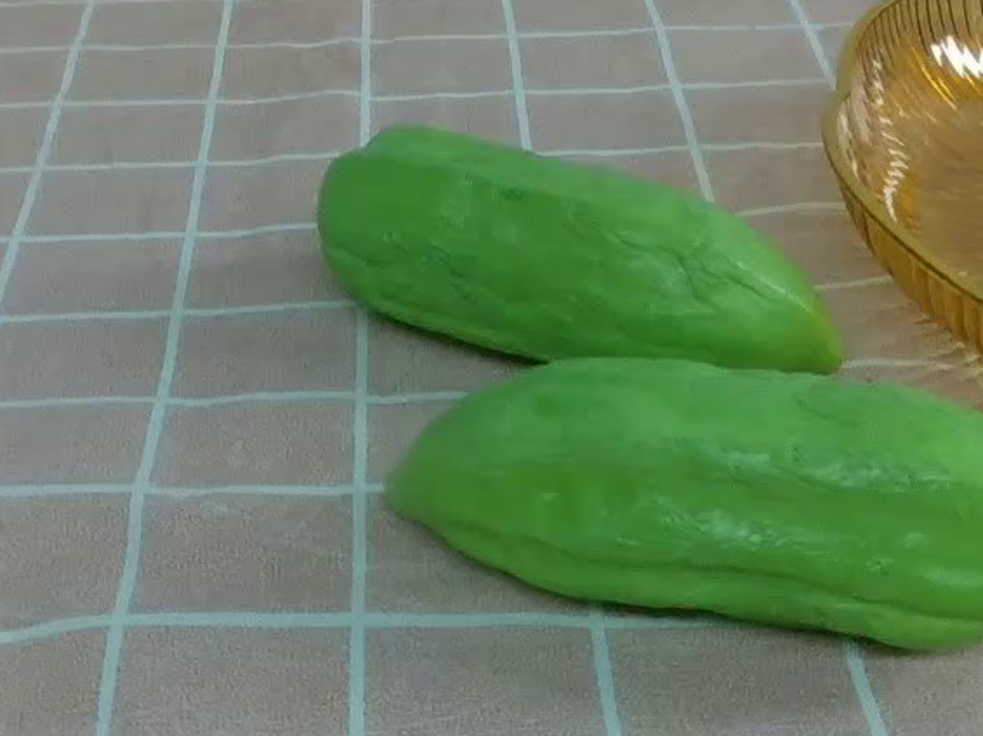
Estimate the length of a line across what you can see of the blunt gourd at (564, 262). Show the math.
Actual span ≈ 12.3 cm
Endpoints: (318, 205), (832, 325)
Apparent span = √((832 - 318)² + (325 - 205)²) = 528 px
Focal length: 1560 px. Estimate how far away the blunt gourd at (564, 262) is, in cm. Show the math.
Distance from the camera = focal length × actual span / apparent span = 1560 × 12.3 / 528 = 36.3 cm
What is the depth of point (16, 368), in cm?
37.8
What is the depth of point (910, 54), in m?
0.42
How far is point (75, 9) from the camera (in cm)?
53.5
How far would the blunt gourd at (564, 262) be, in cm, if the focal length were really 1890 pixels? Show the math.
Distance from the camera = focal length × actual span / apparent span = 1890 × 12.3 / 528 = 44.0 cm
